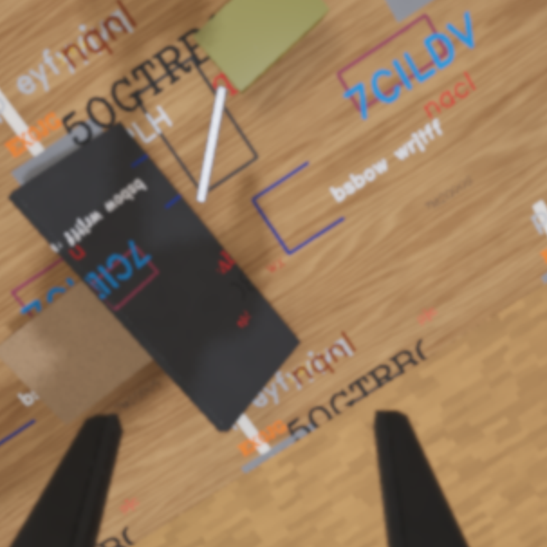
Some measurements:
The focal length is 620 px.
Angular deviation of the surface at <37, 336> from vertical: 90°
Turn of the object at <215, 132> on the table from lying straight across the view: 78°
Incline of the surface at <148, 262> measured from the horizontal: 42°
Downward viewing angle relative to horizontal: 76°
